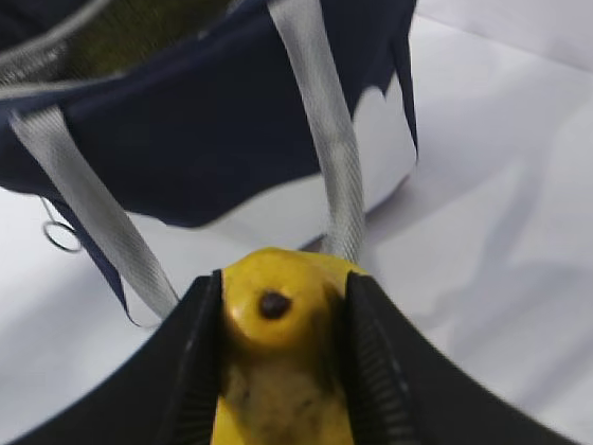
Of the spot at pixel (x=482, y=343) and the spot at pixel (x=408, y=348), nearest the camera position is the spot at pixel (x=408, y=348).
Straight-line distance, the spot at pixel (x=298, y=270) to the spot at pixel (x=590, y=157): 33.8 centimetres.
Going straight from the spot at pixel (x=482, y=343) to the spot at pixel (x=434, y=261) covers 6.7 centimetres.
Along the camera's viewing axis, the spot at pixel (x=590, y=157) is 36.8 centimetres out.
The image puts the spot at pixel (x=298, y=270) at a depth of 10.4 centimetres.
